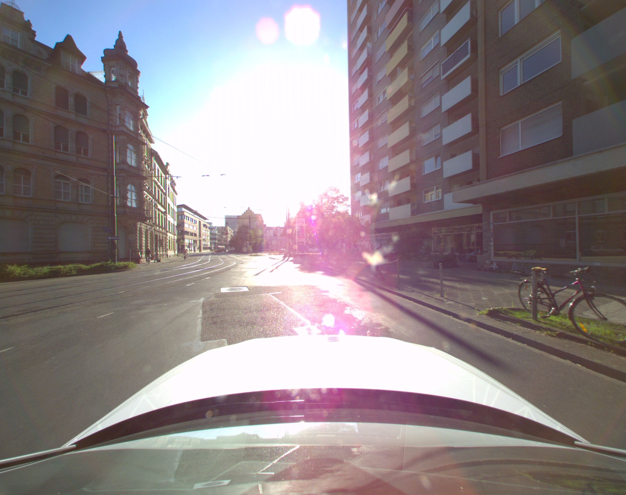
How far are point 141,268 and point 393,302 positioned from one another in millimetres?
22424

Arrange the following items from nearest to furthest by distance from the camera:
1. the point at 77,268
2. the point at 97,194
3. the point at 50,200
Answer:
the point at 77,268, the point at 50,200, the point at 97,194

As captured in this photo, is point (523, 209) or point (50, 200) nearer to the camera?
point (523, 209)

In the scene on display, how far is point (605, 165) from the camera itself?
273 inches

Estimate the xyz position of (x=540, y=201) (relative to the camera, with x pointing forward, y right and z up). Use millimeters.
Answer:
(9603, 9158, 1800)

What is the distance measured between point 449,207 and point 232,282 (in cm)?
1767

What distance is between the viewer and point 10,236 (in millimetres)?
18055

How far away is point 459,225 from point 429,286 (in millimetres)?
13656

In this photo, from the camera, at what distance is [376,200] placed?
3068cm

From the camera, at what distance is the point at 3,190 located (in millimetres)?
18008

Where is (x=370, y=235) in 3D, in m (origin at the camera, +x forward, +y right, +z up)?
(32.01, 7.31, 1.45)

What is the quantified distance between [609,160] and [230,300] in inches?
466

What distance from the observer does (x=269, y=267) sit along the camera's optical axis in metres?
19.2

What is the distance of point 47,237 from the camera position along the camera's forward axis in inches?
765

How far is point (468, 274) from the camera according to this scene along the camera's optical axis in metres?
11.0

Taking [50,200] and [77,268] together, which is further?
[50,200]

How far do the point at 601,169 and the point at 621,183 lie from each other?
1.44 m

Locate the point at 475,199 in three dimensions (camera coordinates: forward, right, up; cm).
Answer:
(1094, 738, 215)

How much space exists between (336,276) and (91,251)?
23.7 m

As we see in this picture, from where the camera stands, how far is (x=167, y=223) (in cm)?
4585

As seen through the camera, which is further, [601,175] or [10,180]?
[10,180]

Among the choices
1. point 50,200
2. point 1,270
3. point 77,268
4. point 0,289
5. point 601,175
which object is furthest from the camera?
point 50,200

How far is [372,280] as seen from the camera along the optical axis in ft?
34.3
